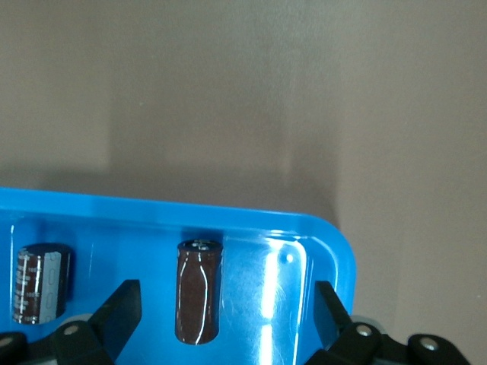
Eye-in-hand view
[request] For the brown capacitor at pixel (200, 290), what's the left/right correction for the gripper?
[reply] Left by 18 millimeters.
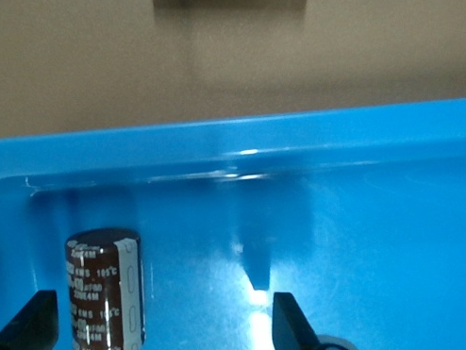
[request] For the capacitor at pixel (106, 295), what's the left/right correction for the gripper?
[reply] Left by 20 millimeters.
